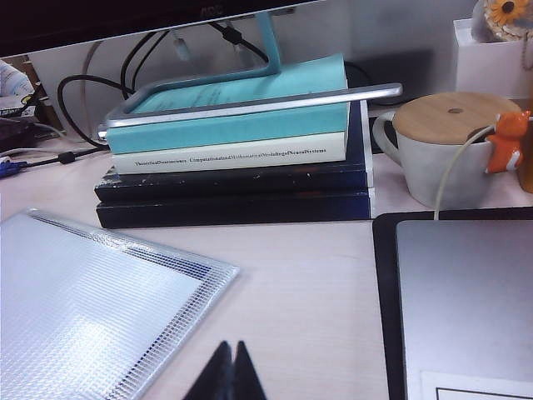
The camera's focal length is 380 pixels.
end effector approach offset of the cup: 0.24 metres.
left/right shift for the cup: 0.14 metres right.
